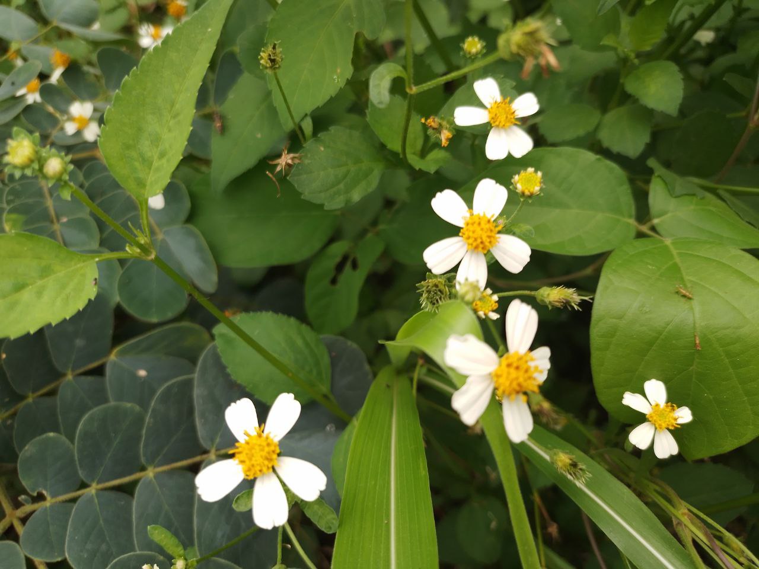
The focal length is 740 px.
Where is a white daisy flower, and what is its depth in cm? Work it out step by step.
Pixel: (501, 373)
Edge pixels: (472, 424), (520, 301)
Apparent size = √((520 - 472)² + (424 - 301)²) = 132 px
Actual size ≈ 2.7 cm
Depth = focal length · actual size / apparent size = 740 · 2.7 / 132 = 15.1 cm
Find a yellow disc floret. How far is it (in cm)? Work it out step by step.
Pixel: (257, 454)
Edge pixels: (245, 477), (266, 433)
Apparent size = √((266 - 245)² + (477 - 433)²) = 49 px
Actual size ≈ 1.1 cm
Depth = focal length · actual size / apparent size = 740 · 1.1 / 49 = 16.6 cm
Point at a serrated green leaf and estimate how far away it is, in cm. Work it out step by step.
Pixel: (338, 168)
Edge pixels: (296, 188), (379, 147)
Apparent size = √((379 - 296)² + (188 - 147)²) = 93 px
Actual size ≈ 2.5 cm
Depth = focal length · actual size / apparent size = 740 · 2.5 / 93 = 19.9 cm
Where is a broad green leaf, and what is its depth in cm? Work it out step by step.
Pixel: (570, 201)
Edge pixels: (439, 189), (634, 225)
Apparent size = √((634 - 439)² + (225 - 189)²) = 198 px
Actual size ≈ 5.2 cm
Depth = focal length · actual size / apparent size = 740 · 5.2 / 198 = 19.4 cm
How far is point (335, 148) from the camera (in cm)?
19.7
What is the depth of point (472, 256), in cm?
17.3
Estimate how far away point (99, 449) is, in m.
0.195
